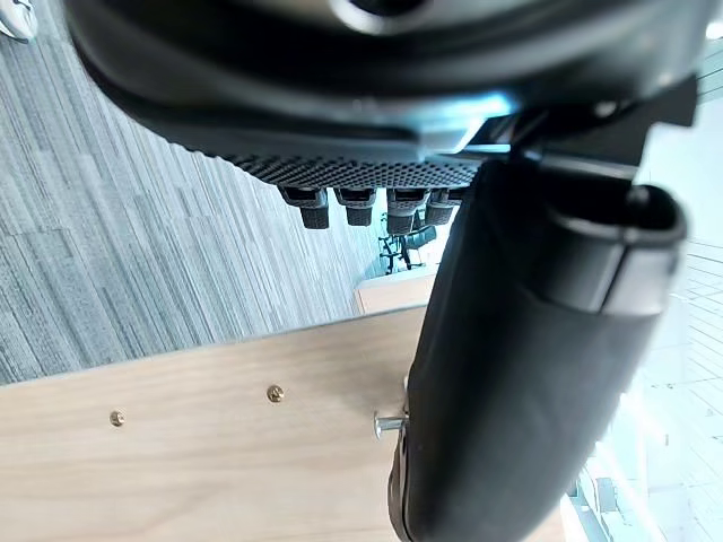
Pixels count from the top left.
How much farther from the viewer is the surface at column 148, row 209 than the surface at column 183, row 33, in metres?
Approximately 0.986 m.
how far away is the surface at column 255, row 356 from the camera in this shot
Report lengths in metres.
Approximately 0.186 m.
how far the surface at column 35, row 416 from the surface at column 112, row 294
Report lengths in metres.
Approximately 0.810 m.
